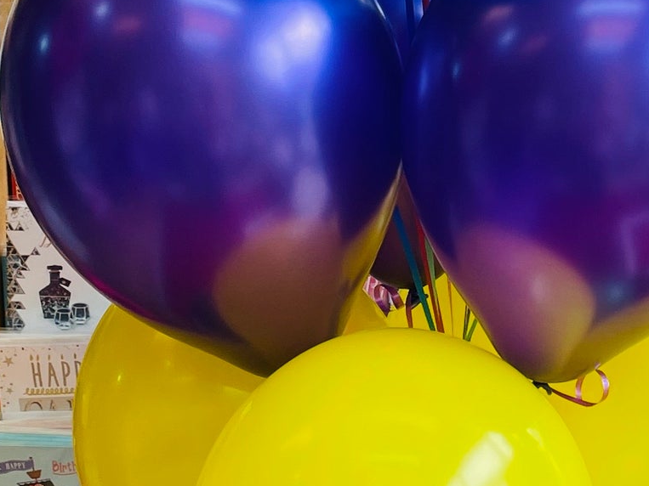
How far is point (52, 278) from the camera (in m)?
1.778
